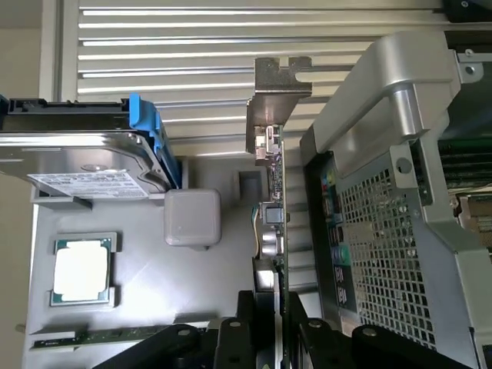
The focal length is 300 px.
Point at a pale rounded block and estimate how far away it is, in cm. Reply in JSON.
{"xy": [192, 217], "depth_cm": 15.1}
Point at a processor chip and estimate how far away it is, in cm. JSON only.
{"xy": [81, 269], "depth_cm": 25.4}
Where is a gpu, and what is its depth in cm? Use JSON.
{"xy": [274, 219], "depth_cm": 14.1}
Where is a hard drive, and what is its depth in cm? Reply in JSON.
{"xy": [84, 164], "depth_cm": 17.3}
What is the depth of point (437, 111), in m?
0.158
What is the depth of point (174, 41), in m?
0.340
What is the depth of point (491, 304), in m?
0.133
